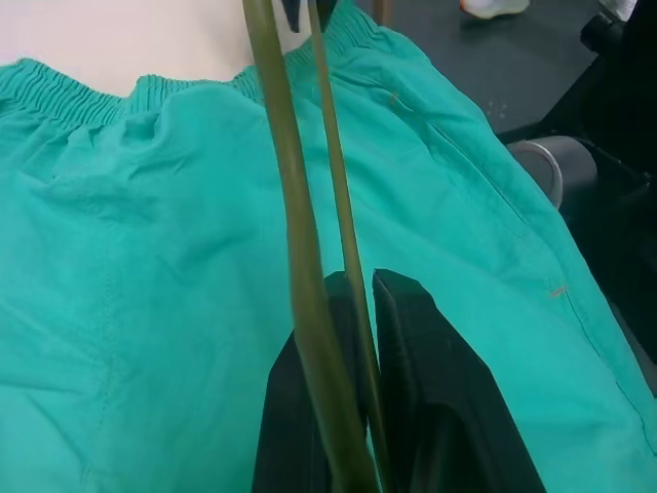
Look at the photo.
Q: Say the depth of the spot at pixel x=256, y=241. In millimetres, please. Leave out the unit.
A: 183
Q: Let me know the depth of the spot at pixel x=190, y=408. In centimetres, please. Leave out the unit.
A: 15.1
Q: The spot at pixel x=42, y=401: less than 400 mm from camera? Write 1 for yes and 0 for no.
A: 1
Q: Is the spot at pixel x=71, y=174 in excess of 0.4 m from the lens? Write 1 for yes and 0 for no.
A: 0
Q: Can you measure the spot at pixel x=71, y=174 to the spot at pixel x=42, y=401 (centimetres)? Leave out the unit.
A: 10.0
